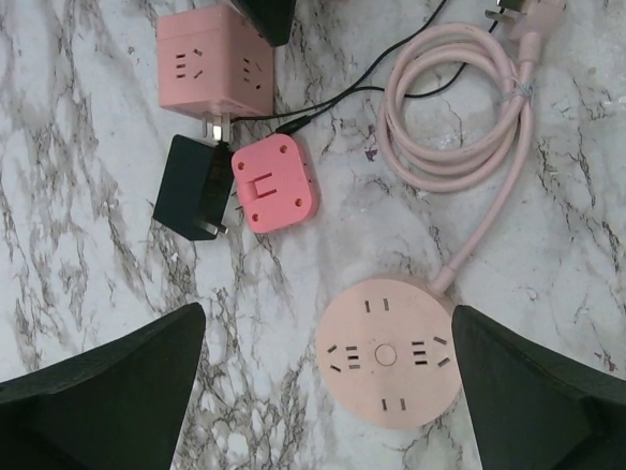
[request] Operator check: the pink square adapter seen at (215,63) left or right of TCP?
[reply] left
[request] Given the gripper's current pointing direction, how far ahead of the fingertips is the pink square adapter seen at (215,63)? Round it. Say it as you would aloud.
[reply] nineteen centimetres
